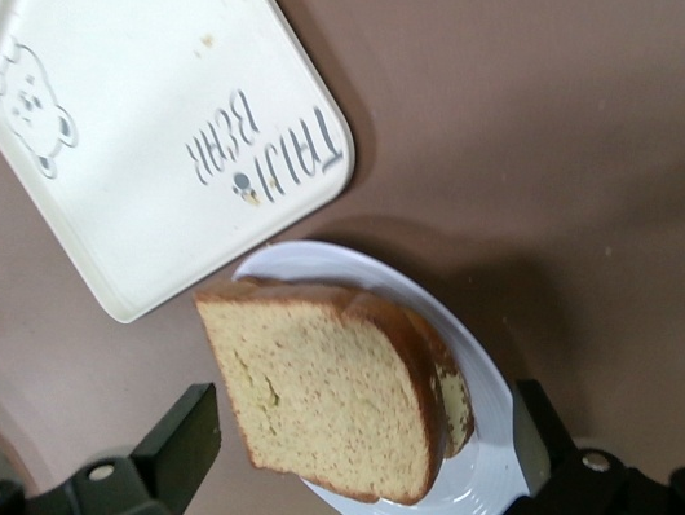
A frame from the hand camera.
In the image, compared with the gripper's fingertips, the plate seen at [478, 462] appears lower.
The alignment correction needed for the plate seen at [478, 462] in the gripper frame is 5.5 cm right and 9.2 cm down.
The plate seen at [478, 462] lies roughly 14.5 cm from the fingertips.
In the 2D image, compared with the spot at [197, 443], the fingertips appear higher.
